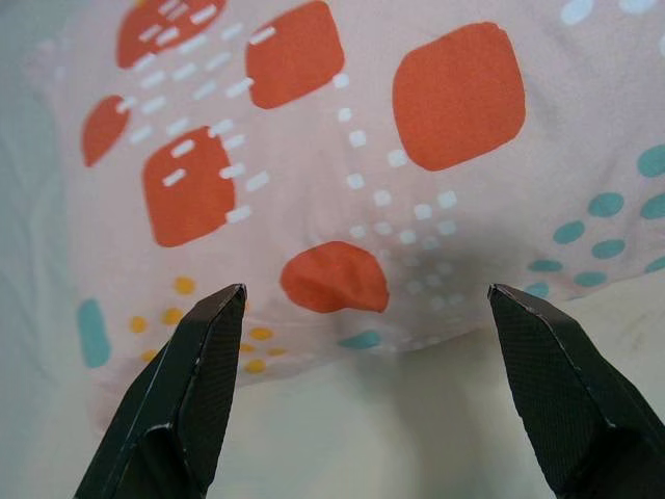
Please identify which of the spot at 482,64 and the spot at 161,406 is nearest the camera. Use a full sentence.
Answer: Of the spot at 482,64 and the spot at 161,406, the shallower in depth is the spot at 161,406.
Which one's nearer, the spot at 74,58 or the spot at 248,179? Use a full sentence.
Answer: Of the spot at 74,58 and the spot at 248,179, the shallower in depth is the spot at 248,179.
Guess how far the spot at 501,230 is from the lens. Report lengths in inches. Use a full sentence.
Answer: The estimated depth of the spot at 501,230 from the camera is 6.3 in.
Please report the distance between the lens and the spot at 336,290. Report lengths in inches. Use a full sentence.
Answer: From the look of it, the spot at 336,290 is 7.1 in from the camera.
